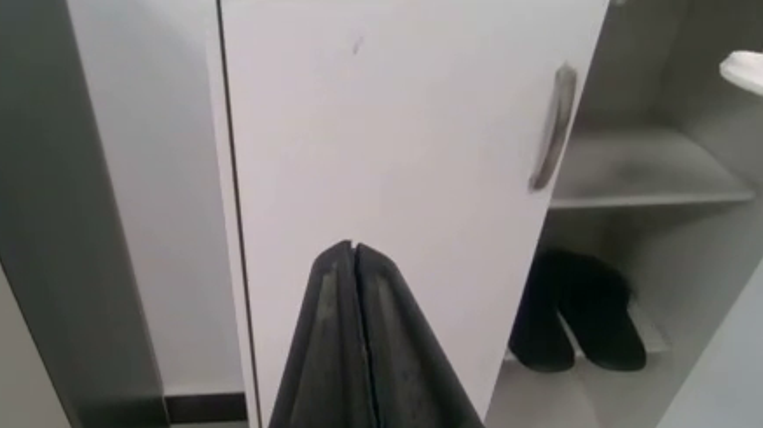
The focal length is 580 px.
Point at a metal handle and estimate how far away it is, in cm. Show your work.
Location: (566, 72)
Opposite edges: (540, 190), (570, 67)
Size in the image = √((570 - 540)² + (190 - 67)²) = 127 px
Actual size ≈ 8.7 cm
Depth = focal length × actual size / size in the image = 580 × 8.7 / 127 = 39.7 cm
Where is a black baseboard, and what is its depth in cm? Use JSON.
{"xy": [222, 407], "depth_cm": 97.8}
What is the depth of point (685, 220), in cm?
61.7
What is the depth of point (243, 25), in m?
0.34
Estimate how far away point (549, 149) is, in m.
0.40
